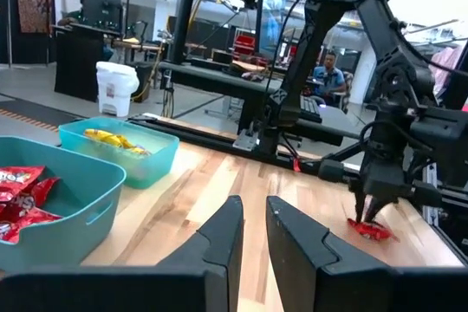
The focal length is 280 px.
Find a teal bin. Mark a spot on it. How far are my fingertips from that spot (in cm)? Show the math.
Where the fingertips would meet: at (255, 207), depth ≈ 11.0 cm
Teal bin: at (146, 168), depth ≈ 46.2 cm
Forward = object depth - fingertip depth = 46.2 - 11.0 = 35.2 cm
Right of the fingertips ≈ -14.6 cm
Down from the fingertips ≈ -0.3 cm
Distance = √(forward² + right² + down²) = √(35.2² + (-14.6)² + (-0.3)²) = 38.1 cm
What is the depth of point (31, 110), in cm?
320.6
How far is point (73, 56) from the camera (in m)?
3.791
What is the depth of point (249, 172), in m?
0.635
